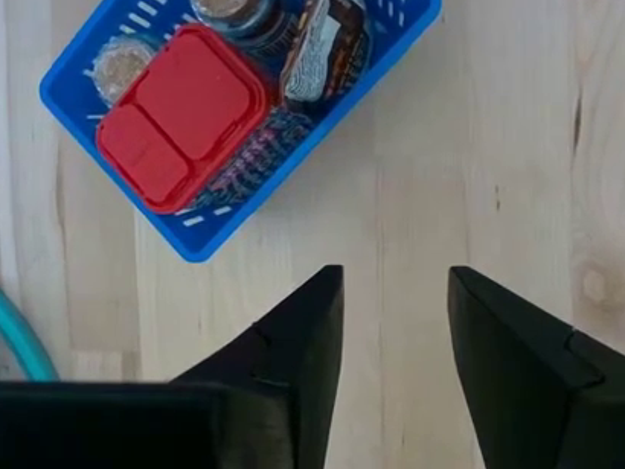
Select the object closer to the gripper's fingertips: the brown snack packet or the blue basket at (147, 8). The brown snack packet
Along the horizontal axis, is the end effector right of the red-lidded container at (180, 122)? Yep
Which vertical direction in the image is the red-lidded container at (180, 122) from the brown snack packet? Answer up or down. Down
